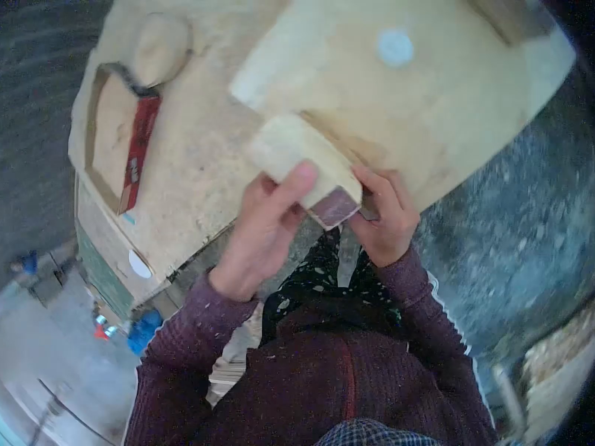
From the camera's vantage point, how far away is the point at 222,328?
0.210 metres

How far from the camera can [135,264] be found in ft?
2.128

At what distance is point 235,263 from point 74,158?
32.97 inches

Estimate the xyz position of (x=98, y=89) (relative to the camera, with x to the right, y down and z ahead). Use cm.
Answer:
(-47.2, -33.7, 32.4)

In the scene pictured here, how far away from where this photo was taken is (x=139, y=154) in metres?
0.389

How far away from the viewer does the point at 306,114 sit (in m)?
0.251

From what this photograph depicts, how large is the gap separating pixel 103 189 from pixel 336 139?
25.65 inches

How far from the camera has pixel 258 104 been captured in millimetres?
262

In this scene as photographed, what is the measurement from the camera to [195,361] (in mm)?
224

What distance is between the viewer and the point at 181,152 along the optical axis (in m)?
0.375

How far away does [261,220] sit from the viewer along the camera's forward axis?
18.6 centimetres

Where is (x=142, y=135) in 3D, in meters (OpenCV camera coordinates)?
(-0.299, -0.177, 0.351)

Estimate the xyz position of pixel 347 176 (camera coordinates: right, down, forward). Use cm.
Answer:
(5.2, -4.7, 22.9)

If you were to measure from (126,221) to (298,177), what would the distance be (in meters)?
0.647

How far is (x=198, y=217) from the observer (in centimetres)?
43.6

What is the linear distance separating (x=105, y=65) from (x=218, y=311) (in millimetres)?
568
